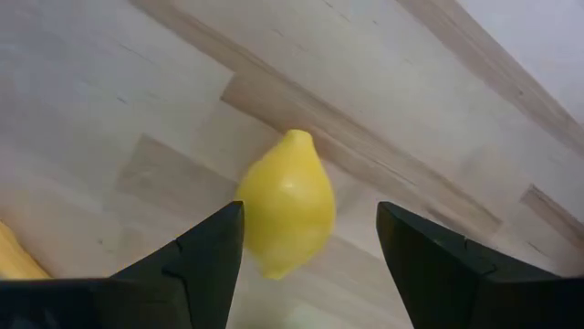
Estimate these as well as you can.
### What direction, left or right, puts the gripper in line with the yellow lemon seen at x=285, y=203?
I'm going with left.

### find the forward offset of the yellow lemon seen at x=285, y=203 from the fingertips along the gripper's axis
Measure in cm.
Approx. 1.9 cm.

